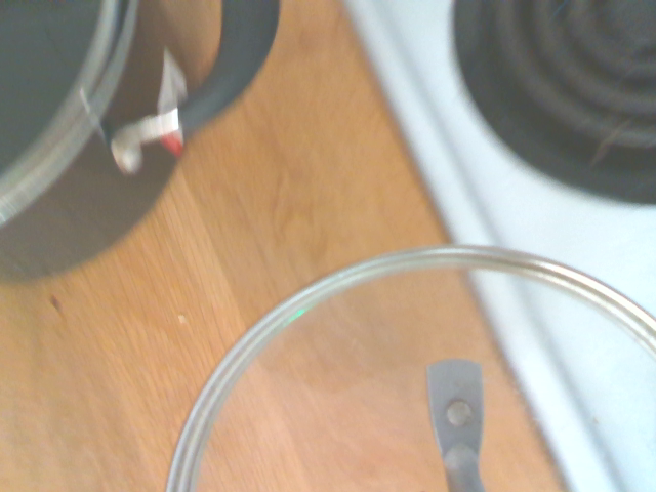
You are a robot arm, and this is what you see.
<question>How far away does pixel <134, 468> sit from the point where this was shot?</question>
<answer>approximately 0.282 m</answer>
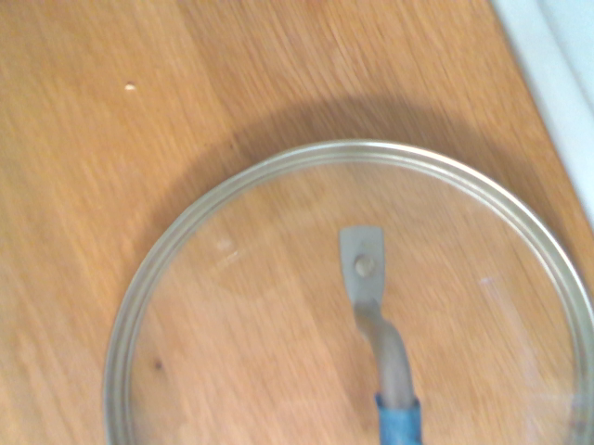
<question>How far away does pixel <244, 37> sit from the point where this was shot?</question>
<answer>approximately 0.194 m</answer>
